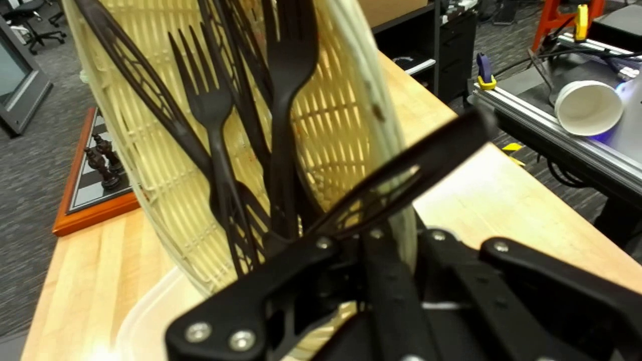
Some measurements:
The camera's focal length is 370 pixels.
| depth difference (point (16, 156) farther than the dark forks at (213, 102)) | 2393 mm |
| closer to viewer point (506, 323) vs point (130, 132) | point (506, 323) |
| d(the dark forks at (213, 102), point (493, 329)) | 169 mm |
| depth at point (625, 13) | 795 mm |
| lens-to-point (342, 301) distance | 124 mm |
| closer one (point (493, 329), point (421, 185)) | point (493, 329) |
